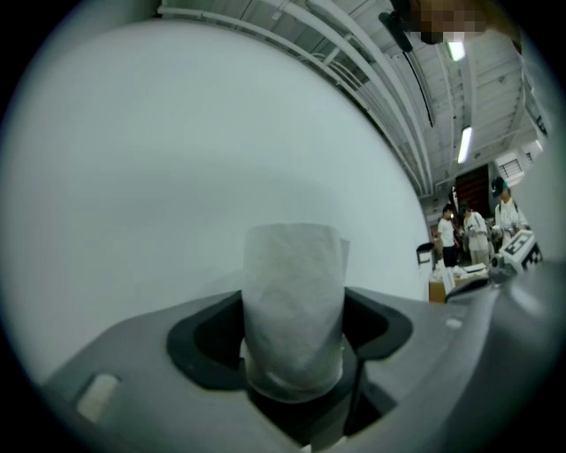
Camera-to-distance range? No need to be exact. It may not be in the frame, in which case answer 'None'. None
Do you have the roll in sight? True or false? true
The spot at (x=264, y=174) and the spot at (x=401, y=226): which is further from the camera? My answer is the spot at (x=401, y=226).
